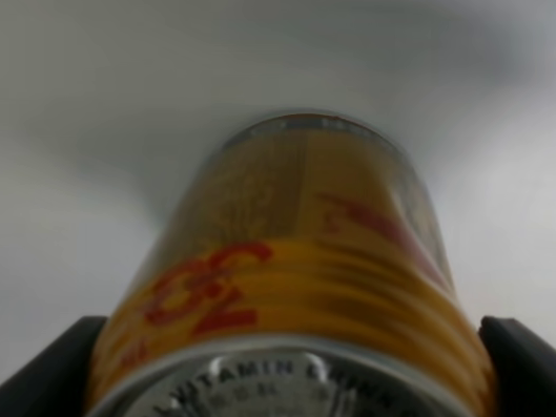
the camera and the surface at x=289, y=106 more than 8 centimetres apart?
yes
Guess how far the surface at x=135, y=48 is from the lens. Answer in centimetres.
It's about 15.2 centimetres away.
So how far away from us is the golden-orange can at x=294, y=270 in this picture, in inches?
Close to 3.5 inches.
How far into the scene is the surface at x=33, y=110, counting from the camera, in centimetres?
Depth: 16.2 centimetres.
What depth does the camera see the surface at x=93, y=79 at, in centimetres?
The surface at x=93, y=79 sits about 15.7 centimetres away.
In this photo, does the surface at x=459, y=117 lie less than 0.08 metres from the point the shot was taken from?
no
